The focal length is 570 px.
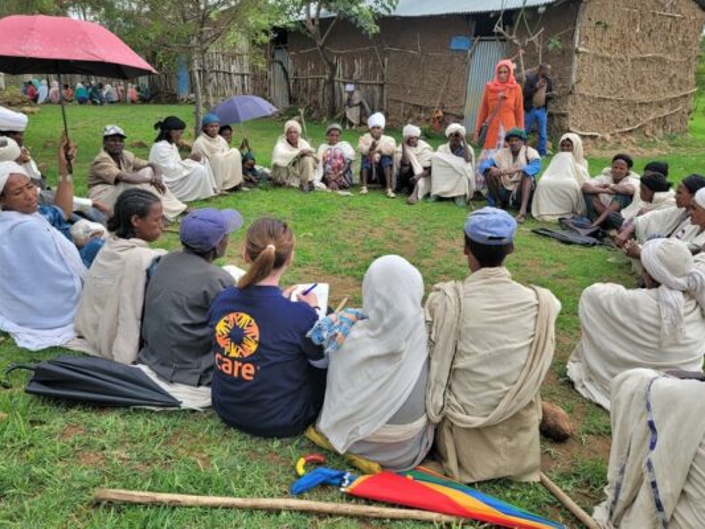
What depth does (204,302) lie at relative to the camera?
343 centimetres

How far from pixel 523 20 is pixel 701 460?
12996mm

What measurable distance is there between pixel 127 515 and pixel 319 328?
122cm

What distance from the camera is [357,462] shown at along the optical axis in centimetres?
296

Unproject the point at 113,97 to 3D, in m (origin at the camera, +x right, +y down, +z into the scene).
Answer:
(-10.03, -7.01, 23.89)

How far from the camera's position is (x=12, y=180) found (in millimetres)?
4015

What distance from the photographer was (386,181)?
936cm

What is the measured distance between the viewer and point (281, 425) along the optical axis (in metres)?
3.12

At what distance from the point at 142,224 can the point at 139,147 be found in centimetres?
957

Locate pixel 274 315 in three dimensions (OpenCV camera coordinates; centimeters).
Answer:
(-40, 26, 292)

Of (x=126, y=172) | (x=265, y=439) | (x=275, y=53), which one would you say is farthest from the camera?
(x=275, y=53)

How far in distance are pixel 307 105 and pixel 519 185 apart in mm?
12288

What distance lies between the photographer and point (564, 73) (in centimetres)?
1252

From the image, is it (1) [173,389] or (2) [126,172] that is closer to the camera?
(1) [173,389]

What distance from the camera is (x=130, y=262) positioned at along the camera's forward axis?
3658 mm

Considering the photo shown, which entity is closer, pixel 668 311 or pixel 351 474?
pixel 351 474

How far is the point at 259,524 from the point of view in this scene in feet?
8.45

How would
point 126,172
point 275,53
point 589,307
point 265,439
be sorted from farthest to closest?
1. point 275,53
2. point 126,172
3. point 589,307
4. point 265,439

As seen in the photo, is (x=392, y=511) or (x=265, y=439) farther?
(x=265, y=439)

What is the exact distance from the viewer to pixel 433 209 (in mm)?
8506

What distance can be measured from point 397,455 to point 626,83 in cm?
1336

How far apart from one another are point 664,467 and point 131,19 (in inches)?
467

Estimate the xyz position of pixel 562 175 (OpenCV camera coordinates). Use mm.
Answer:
(2927, -1242, 7926)
